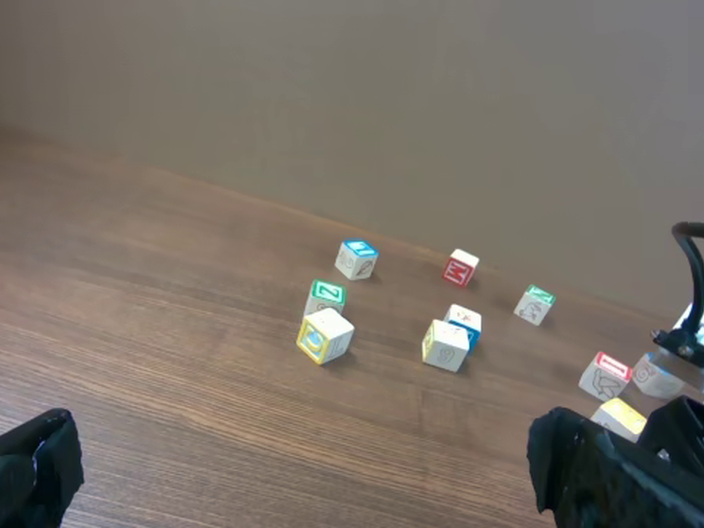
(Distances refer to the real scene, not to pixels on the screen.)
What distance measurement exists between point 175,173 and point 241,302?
28.3cm

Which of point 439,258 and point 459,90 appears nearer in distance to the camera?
point 459,90

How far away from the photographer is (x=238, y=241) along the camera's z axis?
0.508 m

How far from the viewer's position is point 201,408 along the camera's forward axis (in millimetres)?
303

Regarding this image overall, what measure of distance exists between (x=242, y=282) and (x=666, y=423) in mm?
329

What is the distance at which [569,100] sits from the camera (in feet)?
1.811

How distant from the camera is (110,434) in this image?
26.5 centimetres

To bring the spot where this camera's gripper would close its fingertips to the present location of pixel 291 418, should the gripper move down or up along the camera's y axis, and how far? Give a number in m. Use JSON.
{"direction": "down", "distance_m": 0.071}

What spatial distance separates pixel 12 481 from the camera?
7.1 centimetres

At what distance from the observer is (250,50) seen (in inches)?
21.43

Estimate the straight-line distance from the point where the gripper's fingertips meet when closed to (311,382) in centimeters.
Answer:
26.8

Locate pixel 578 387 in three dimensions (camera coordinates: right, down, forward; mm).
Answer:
(211, 116, 461)

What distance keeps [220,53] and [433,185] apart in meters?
0.301

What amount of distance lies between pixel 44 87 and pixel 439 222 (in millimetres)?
534

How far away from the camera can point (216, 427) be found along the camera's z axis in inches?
11.58

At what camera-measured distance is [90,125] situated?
1.945 feet

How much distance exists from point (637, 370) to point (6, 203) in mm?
647

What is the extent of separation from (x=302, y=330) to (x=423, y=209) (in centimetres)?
29.7

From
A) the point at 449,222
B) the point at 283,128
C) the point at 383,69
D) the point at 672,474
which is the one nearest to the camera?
the point at 672,474

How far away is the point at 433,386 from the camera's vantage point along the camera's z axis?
396mm

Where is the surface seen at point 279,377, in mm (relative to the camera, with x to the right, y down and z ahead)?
(-54, 84, 349)

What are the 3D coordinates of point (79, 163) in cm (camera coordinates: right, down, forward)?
(-33.4, -12.3, 55.7)

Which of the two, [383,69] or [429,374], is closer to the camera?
[429,374]

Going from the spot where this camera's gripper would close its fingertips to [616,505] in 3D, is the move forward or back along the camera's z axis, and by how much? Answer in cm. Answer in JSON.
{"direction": "back", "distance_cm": 1.7}

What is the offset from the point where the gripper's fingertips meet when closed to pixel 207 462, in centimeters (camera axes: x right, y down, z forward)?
(-7.6, 8.2, 17.6)

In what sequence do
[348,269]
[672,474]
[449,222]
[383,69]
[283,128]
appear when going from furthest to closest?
[449,222] > [283,128] > [383,69] > [348,269] > [672,474]

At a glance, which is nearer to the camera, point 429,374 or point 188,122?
point 429,374
